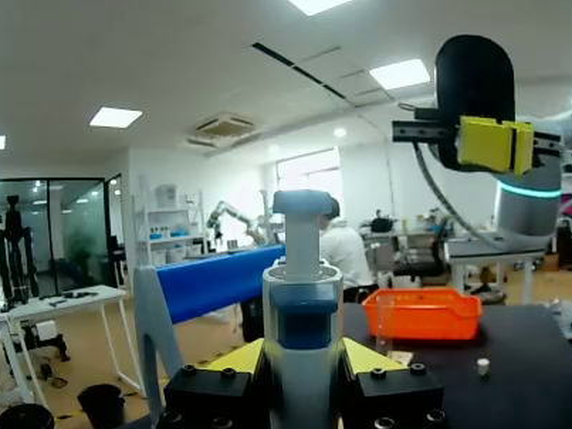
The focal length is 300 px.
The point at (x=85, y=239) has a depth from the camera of 193.0 in.
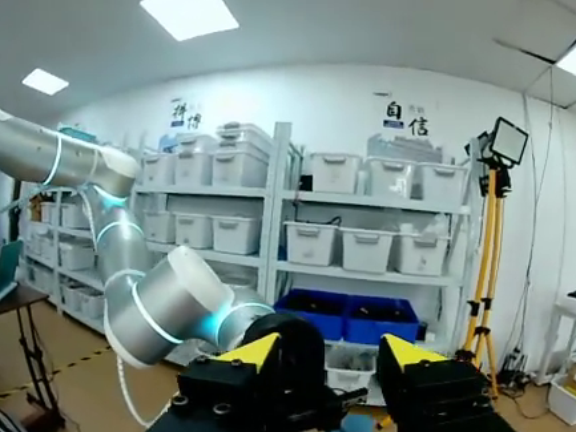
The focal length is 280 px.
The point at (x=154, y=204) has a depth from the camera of 94.3 in.
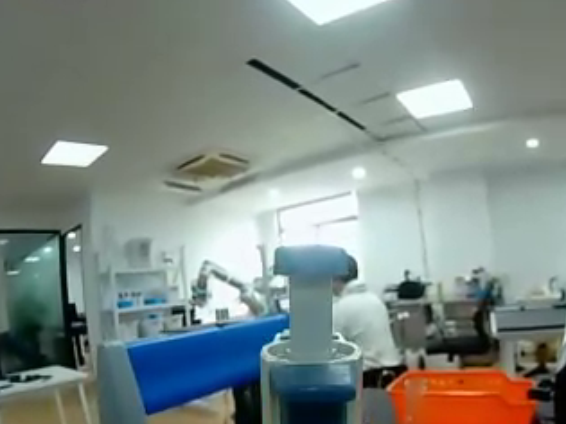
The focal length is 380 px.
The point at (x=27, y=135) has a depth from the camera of 115.5 in.
